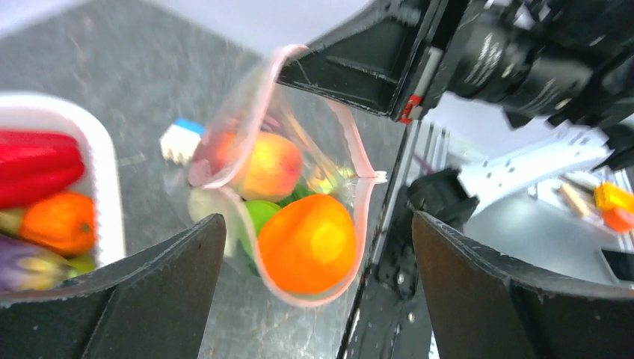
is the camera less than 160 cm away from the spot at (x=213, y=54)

yes

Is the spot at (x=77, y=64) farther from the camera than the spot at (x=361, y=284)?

yes

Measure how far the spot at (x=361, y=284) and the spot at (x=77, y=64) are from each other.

59.3 cm

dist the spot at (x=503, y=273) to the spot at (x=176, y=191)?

46.3 cm

